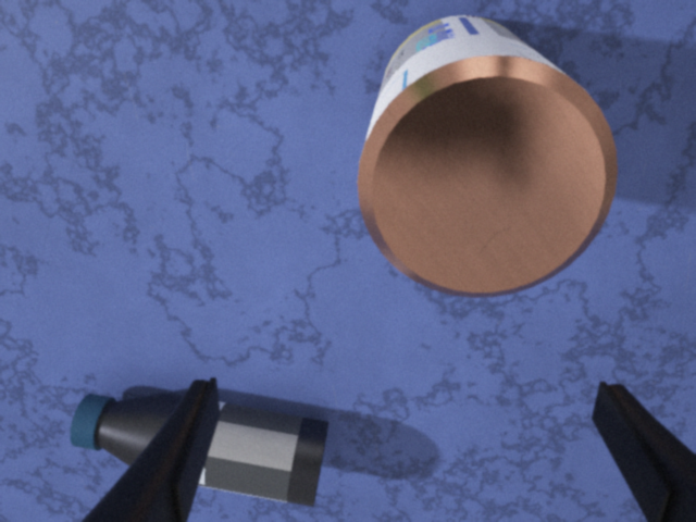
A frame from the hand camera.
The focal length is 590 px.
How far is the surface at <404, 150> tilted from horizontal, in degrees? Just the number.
0

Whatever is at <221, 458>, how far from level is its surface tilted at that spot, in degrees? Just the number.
30

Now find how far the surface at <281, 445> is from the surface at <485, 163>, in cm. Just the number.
22.0

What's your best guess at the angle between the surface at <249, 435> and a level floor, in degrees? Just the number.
66

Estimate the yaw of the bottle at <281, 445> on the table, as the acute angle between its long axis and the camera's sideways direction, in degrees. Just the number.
8

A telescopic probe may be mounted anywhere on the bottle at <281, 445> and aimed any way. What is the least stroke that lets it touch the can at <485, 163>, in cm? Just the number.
15.4

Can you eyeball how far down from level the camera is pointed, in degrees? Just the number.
62

